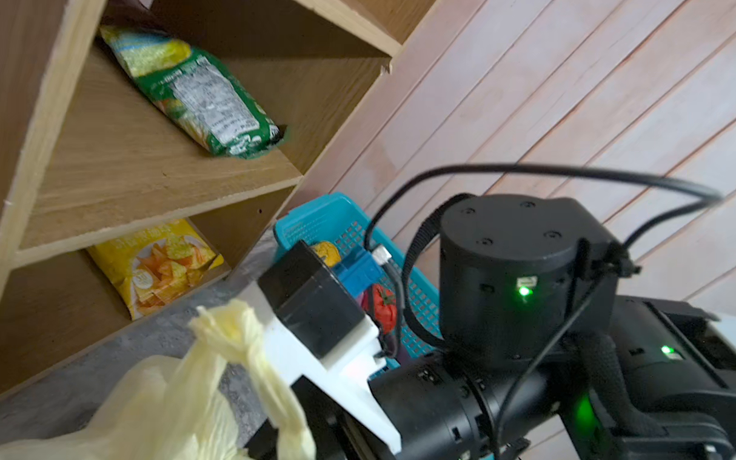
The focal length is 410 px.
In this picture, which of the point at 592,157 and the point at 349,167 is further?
the point at 349,167

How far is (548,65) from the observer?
0.628 metres

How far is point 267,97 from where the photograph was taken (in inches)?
17.08

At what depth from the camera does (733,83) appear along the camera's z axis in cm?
58.5

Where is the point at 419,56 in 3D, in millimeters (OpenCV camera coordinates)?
(73, -250, 670)

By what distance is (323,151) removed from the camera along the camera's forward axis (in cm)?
43.2

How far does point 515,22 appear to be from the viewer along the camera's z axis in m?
0.629

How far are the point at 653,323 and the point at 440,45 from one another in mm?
517

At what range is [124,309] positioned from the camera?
347 mm

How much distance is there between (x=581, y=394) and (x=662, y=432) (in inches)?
1.28

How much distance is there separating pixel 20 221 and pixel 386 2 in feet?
1.111

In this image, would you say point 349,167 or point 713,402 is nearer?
point 713,402

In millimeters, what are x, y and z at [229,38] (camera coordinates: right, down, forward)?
(-152, -192, 432)

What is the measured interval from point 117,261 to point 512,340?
33.9 cm

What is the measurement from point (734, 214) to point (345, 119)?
0.532m

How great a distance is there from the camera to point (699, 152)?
0.605m

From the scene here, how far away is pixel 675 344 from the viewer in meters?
0.237

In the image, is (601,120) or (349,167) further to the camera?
(349,167)

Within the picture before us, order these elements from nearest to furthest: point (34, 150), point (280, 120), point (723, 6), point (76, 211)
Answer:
point (34, 150) → point (76, 211) → point (280, 120) → point (723, 6)

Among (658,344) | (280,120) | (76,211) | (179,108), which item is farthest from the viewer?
(280,120)

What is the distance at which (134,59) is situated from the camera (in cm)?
30.6

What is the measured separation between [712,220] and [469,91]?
354mm

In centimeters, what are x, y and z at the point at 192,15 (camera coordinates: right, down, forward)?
(-19.6, -22.1, 43.8)
